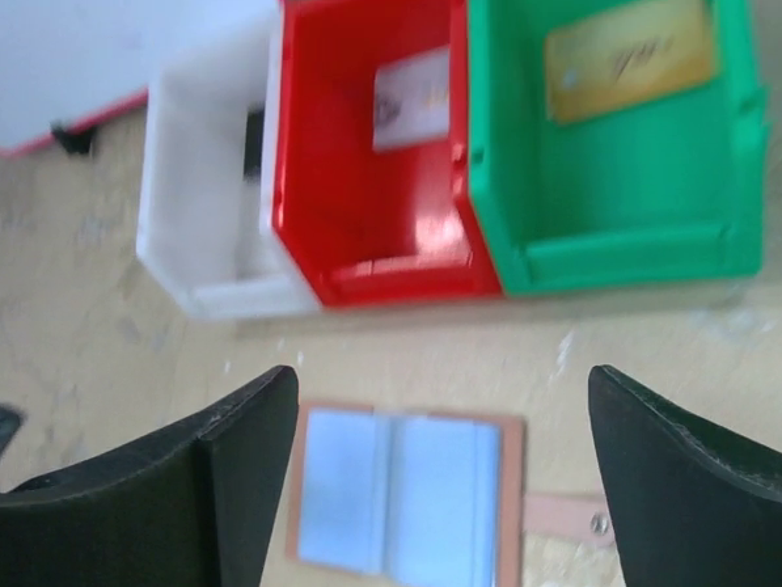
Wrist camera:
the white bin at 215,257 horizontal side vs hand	Left.
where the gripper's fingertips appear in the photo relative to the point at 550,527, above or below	Above.
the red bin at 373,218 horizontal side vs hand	Left.
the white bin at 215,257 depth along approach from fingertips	0.216 metres.
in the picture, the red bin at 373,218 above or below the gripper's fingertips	Above.
